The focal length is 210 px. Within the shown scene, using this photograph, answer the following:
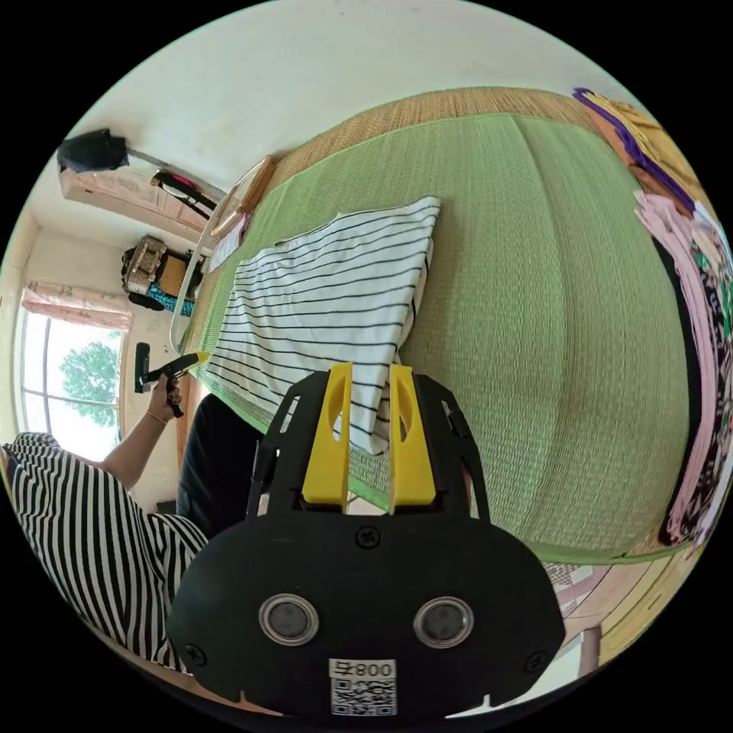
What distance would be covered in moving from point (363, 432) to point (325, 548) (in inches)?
8.61

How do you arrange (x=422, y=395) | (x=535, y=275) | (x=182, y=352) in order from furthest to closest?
(x=182, y=352), (x=535, y=275), (x=422, y=395)

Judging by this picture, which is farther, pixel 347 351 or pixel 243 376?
pixel 243 376

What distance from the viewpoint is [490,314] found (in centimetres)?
21.7

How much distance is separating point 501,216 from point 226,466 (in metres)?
0.710

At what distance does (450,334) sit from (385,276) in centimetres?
12.8

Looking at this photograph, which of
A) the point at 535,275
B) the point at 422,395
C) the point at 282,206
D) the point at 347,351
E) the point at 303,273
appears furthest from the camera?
the point at 282,206

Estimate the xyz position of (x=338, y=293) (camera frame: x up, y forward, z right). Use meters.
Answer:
(0.128, 0.332, -0.051)

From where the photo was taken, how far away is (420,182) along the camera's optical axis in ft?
0.936

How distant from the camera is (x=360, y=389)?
10.84 inches

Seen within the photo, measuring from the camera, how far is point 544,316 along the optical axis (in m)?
0.183

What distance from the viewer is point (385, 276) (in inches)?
11.35

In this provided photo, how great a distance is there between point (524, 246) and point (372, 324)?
231 mm

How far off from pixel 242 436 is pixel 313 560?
537 millimetres

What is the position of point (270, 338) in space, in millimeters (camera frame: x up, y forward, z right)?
(69, 405, -202)

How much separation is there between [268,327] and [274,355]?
2.86 inches

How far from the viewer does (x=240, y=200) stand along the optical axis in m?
0.664

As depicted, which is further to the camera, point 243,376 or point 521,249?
point 243,376

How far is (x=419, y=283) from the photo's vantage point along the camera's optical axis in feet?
0.858

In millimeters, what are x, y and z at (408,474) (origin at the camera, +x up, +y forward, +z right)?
(-34, 66, 13)

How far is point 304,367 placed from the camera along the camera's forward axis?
0.343 metres

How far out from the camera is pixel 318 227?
40.7 centimetres

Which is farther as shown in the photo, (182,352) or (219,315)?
(182,352)
